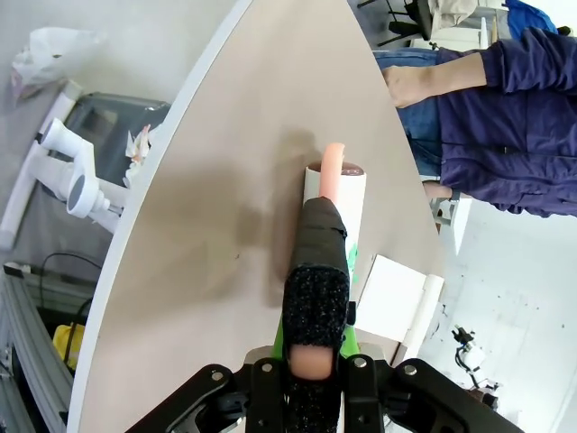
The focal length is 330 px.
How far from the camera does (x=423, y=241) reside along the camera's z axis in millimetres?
681

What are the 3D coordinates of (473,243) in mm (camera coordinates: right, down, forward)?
(2510, 296, 3956)

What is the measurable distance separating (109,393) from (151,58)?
0.945 metres

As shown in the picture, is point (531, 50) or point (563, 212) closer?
point (531, 50)

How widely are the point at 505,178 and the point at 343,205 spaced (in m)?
0.577

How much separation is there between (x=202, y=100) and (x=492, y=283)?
449.6 cm

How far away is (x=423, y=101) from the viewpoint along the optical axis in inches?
23.35

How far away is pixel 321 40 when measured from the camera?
8.52 inches

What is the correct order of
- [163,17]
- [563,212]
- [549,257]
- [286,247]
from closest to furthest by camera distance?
[286,247] < [563,212] < [163,17] < [549,257]

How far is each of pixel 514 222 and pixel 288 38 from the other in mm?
4597

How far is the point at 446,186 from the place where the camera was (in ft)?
2.440

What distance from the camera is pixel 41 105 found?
56.8 centimetres

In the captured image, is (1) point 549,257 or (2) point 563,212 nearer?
(2) point 563,212

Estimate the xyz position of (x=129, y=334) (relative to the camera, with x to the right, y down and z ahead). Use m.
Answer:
(-0.081, 0.057, 0.146)

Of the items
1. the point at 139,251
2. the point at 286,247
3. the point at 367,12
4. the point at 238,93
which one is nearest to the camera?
the point at 139,251

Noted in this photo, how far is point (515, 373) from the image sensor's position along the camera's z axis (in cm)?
306.6

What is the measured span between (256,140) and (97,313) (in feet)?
0.426

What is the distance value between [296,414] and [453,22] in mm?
1094

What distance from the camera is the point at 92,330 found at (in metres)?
0.131

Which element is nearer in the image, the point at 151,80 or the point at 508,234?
the point at 151,80

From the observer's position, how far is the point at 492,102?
511 millimetres

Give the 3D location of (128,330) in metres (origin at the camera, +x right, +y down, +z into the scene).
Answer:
(-0.081, 0.055, 0.145)

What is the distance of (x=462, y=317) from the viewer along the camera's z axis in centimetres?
374.0
